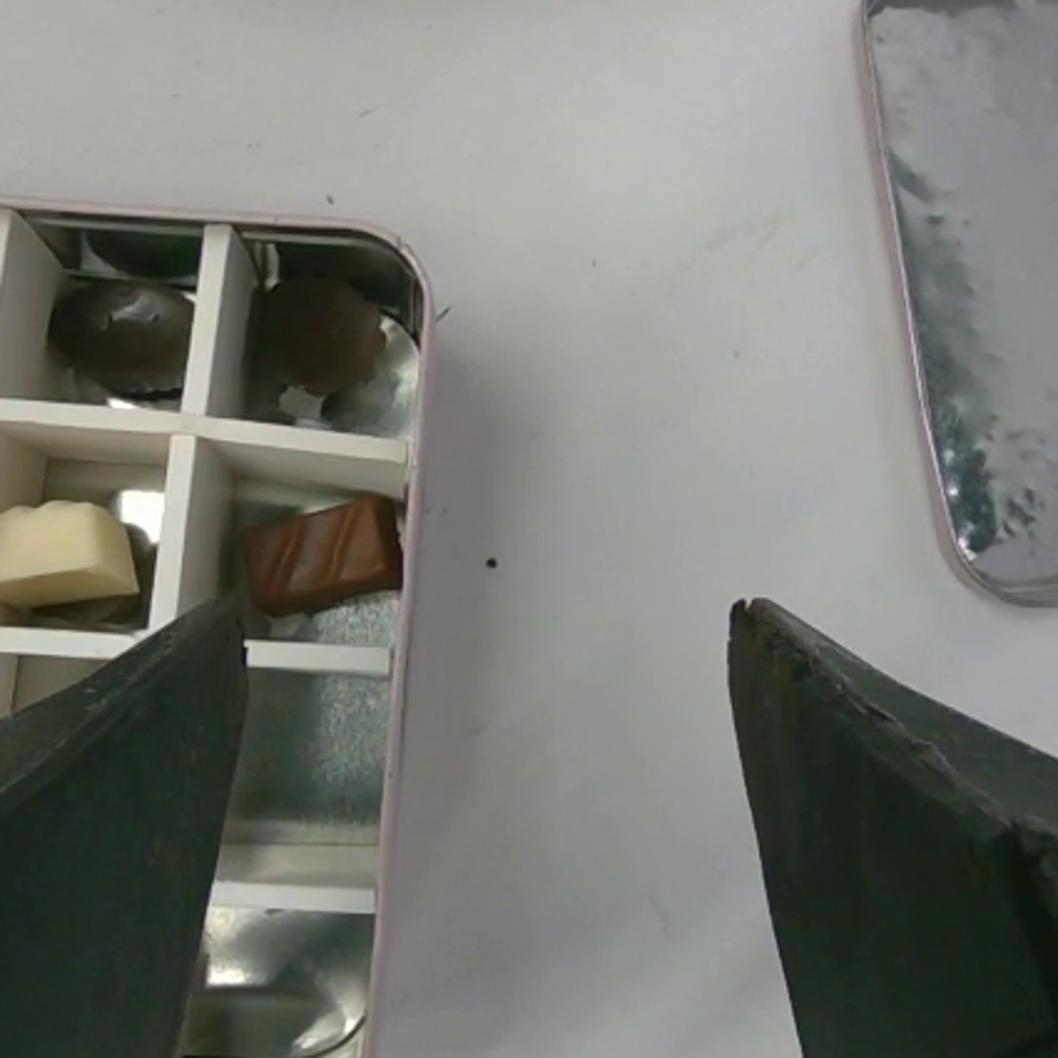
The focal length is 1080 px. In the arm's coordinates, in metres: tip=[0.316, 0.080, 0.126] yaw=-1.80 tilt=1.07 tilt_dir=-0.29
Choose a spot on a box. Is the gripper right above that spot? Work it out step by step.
Box: pixel (411, 499)
Where the gripper would land: (437, 653)
Gap right in the image ≈ -0.009 m
Gap up in the image ≈ 0.028 m
Image right, in the arm's axes = (cos(yaw), sin(yaw)) = (cos(-1.80), sin(-1.80)) = (-0.227, -0.974)
Image up, in the arm's axes = (-sin(yaw), cos(yaw)) = (0.974, -0.227)
Move = gap right × image right + gap up × image up = -0.009 × (-0.227, -0.974) + 0.028 × (0.974, -0.227) = (0.029, 0.002) m
Goal = tip + move = (0.316, 0.080) + (0.029, 0.002) = (0.345, 0.082) m
Distance to move = √(0.029² + 0.002²) = 0.029 m
Lined up (within 0.02 m)? 0.029 ≥ 0.02, so no
